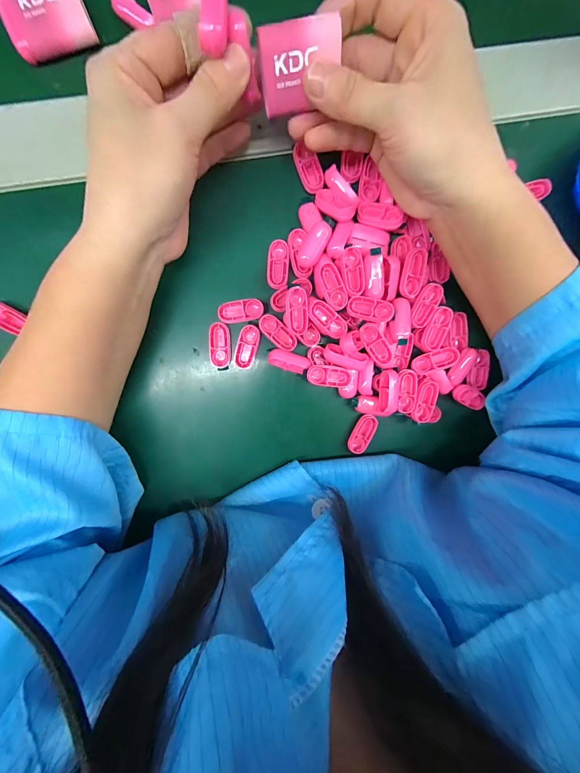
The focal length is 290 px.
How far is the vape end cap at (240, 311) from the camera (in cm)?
22.0
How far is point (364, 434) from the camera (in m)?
0.240
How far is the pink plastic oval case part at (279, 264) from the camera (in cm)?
21.7
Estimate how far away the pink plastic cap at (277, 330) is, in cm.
22.3
